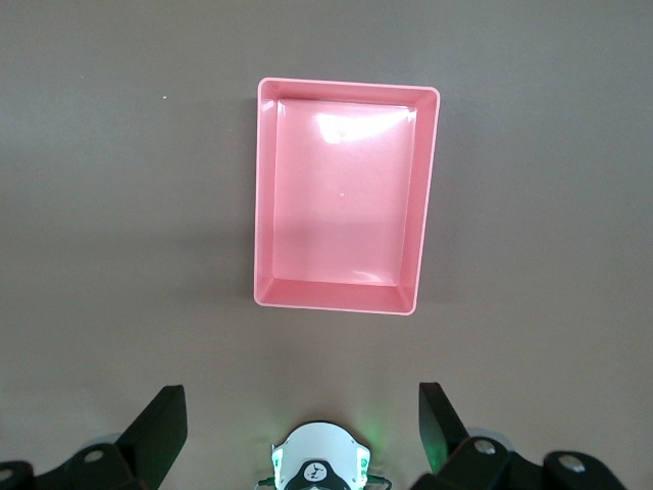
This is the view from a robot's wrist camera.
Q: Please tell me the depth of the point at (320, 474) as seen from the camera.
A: ~64.4 cm
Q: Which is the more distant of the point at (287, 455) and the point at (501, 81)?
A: the point at (287, 455)
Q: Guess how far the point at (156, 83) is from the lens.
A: ~61.5 cm
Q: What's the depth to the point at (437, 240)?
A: ~65.9 cm
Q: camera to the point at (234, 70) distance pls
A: ~60.7 cm
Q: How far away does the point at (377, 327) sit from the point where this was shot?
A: ~69.9 cm
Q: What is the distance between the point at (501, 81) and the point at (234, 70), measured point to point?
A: ~41.0 cm
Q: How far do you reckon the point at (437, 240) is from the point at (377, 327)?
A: ~18.5 cm
